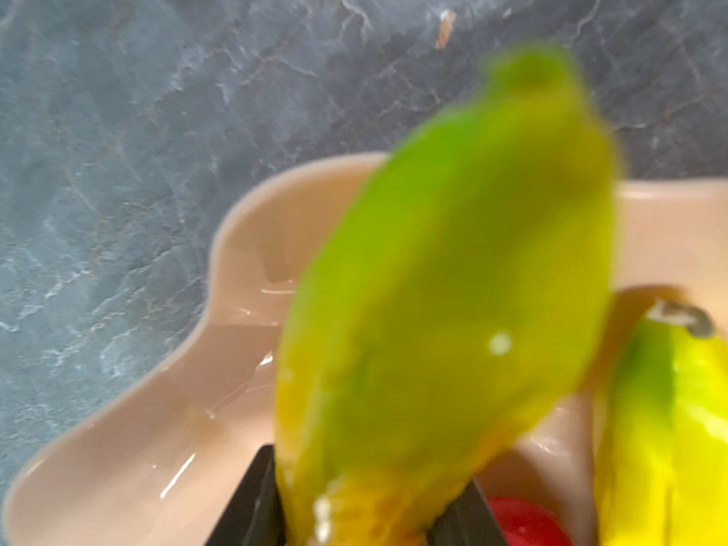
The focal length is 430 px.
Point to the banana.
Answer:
(450, 287)

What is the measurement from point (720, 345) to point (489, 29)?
0.09 metres

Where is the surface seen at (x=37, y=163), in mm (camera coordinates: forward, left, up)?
(156, 125, 39)

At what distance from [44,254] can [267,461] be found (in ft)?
0.47

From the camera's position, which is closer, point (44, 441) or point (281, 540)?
point (281, 540)

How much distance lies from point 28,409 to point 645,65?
0.866 ft

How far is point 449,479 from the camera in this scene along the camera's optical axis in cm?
7.6

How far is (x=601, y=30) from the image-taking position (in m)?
0.10

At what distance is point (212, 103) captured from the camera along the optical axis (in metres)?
0.13

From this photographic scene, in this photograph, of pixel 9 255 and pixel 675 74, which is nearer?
pixel 675 74

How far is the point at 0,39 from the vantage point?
0.14m

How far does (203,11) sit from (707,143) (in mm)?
140

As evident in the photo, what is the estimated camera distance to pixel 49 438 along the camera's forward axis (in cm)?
19.9

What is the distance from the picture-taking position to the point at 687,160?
103 millimetres

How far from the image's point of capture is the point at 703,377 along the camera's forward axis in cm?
9.0

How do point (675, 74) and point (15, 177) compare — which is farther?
point (15, 177)

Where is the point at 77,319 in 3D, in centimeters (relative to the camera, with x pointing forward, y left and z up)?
(17.4, 11.7, -1.7)

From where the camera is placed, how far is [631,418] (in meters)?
0.10
